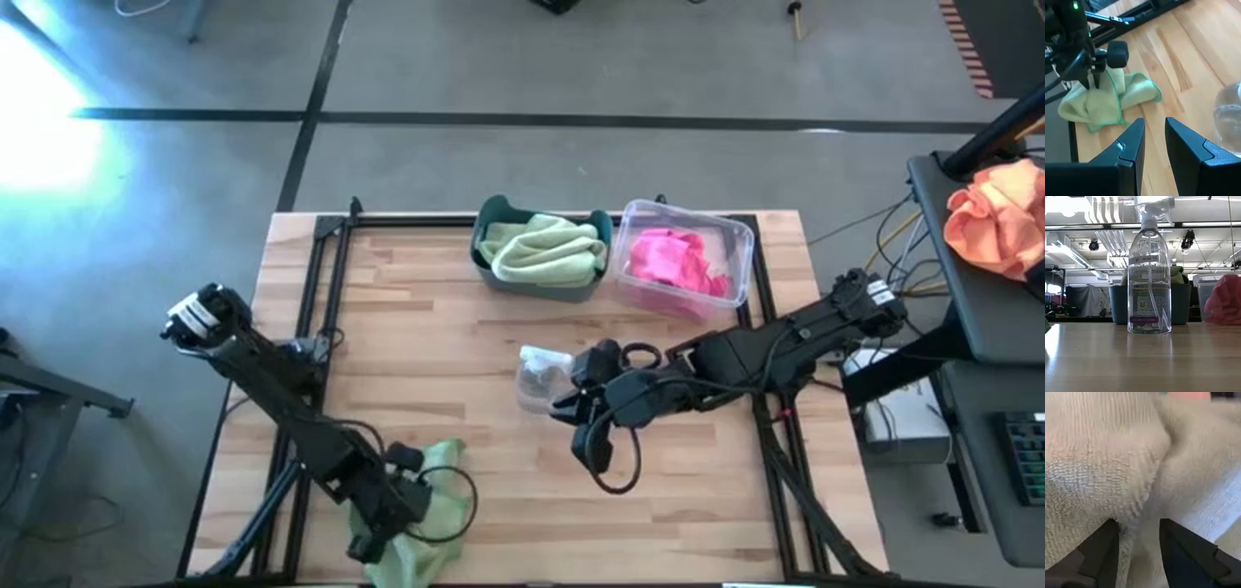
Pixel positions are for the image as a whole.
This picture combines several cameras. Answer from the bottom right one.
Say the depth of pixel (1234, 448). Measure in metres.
The camera is 0.111m from pixel (1234, 448).
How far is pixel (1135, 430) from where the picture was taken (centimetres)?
About 11.1cm.
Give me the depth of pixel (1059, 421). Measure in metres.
That's 0.110m.
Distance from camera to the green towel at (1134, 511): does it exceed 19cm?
Nope
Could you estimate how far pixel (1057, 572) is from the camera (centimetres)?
Maybe 5.8cm.
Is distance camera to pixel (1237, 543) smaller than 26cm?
Yep
